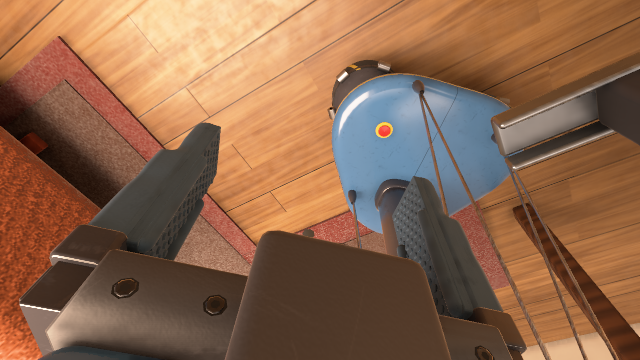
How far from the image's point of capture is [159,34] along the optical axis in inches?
39.93

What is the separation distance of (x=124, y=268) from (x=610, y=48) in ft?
4.574

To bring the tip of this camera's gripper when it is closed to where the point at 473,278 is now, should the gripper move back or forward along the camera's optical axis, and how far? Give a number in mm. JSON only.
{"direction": "back", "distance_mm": 53}

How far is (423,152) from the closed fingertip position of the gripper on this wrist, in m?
0.817

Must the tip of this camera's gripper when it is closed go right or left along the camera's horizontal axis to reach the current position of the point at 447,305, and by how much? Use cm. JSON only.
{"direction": "right", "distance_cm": 4.3}

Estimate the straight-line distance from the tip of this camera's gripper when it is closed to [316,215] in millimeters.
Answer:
1269

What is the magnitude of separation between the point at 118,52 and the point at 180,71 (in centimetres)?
20.5

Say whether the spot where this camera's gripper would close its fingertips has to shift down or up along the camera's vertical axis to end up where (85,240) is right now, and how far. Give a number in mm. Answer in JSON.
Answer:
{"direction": "down", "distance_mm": 18}

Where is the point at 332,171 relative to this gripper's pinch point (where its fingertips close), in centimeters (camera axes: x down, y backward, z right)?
(-3.2, -112.3, 5.4)

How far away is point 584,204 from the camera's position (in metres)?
1.324

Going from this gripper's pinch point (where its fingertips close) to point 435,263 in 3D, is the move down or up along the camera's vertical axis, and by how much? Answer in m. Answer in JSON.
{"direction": "down", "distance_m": 0.032}

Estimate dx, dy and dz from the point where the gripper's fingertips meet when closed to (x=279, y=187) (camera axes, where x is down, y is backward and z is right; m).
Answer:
(0.035, -1.179, -0.170)

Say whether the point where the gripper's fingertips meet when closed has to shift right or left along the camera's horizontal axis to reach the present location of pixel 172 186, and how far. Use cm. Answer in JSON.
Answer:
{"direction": "left", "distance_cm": 4.6}

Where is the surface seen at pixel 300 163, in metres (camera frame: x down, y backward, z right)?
(-0.067, -1.266, -0.079)

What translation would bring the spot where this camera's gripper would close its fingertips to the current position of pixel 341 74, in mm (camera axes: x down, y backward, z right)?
(-298, -736, 65)

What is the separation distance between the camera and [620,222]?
137.0 cm

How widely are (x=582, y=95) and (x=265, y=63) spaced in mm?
938

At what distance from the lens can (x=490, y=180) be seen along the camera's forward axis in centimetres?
95.7

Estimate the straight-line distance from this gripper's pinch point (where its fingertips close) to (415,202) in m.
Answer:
0.051

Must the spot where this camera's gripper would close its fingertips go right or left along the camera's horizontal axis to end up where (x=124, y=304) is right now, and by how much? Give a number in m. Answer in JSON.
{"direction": "left", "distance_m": 0.034}
